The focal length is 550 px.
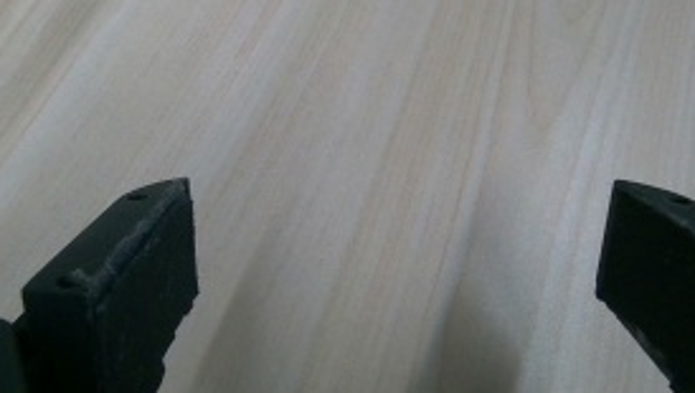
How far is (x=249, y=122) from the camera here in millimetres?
139

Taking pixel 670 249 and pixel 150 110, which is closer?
pixel 670 249

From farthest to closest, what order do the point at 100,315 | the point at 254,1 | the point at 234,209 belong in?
the point at 254,1
the point at 234,209
the point at 100,315

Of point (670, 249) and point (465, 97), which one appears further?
point (465, 97)

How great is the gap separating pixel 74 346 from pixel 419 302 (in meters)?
0.078

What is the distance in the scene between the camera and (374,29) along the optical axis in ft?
0.504

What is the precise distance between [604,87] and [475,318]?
7.8cm

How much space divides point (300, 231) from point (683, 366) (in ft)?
0.261

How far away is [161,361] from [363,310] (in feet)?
0.172

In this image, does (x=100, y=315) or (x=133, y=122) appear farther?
(x=133, y=122)

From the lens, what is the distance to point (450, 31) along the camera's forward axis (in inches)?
6.12

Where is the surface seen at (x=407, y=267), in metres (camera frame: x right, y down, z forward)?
(0.014, 0.016, 0.128)

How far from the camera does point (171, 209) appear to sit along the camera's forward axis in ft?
0.277

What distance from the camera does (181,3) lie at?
15.1 cm

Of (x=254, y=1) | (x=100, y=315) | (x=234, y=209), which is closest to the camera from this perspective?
(x=100, y=315)

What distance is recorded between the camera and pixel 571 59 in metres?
0.156

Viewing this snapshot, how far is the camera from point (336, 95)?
0.144m

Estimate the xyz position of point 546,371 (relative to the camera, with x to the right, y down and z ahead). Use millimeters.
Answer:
(44, 39, 122)

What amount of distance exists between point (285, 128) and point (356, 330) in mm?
53

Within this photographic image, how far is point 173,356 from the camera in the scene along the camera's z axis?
117 millimetres

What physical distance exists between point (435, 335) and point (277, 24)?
92 mm

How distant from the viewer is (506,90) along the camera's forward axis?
150mm

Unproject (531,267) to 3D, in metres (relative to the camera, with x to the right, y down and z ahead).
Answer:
(0.044, 0.017, 0.131)
